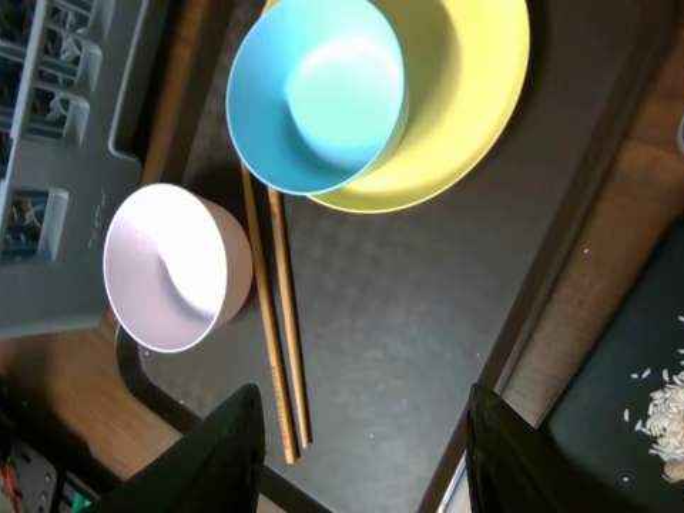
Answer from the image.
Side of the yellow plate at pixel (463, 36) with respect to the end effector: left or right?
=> right
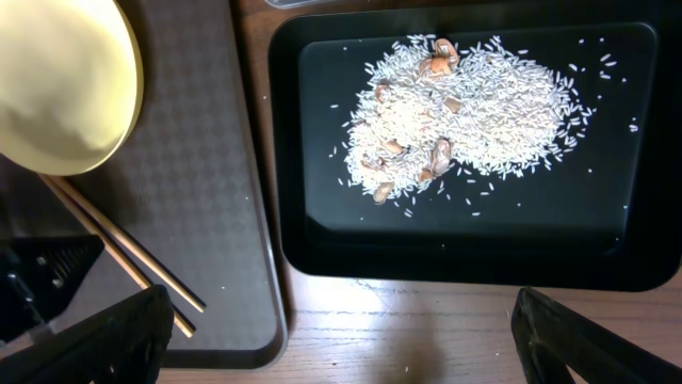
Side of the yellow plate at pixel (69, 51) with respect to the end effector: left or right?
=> left
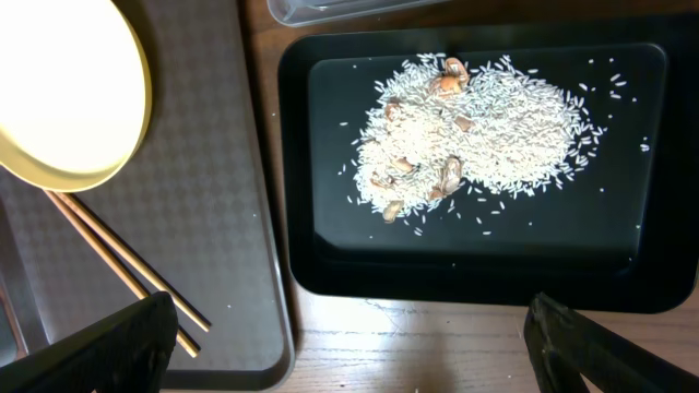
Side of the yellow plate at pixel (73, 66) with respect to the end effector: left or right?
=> left
